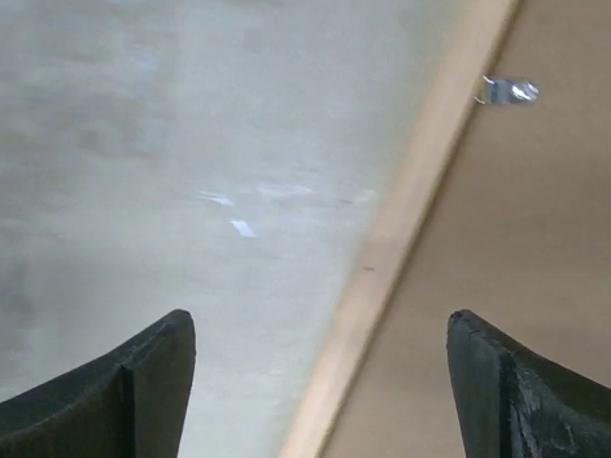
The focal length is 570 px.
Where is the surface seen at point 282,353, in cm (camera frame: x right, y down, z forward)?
(-1.0, 5.3, 23.8)

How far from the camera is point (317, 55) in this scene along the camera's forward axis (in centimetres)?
21.7

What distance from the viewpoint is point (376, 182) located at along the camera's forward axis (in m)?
0.215

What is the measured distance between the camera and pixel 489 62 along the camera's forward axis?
18.6cm

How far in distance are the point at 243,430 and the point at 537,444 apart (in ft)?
0.611

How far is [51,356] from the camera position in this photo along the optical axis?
0.280 m

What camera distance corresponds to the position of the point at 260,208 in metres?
0.233

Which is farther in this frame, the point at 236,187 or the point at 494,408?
the point at 236,187

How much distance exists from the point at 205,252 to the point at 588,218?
150 millimetres

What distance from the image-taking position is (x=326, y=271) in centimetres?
22.7

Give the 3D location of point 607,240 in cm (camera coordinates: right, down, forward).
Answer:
(10.3, 0.4, 18.8)

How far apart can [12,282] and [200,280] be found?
0.344ft

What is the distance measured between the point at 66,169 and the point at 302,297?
0.407 feet

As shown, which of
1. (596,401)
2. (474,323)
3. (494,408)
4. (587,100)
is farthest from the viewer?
(587,100)

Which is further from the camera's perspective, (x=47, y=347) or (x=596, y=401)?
(x=47, y=347)

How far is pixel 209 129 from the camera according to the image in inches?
9.27

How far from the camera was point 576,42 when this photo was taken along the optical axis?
0.589ft

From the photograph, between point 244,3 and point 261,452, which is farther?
point 261,452

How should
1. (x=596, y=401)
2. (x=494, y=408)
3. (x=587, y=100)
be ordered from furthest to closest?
(x=587, y=100) > (x=494, y=408) > (x=596, y=401)

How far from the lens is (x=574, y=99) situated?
18.3cm

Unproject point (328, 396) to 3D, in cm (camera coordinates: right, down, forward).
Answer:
(1.0, 6.8, 22.5)

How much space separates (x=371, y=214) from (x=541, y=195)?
0.062 m

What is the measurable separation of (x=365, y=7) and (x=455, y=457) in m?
0.174
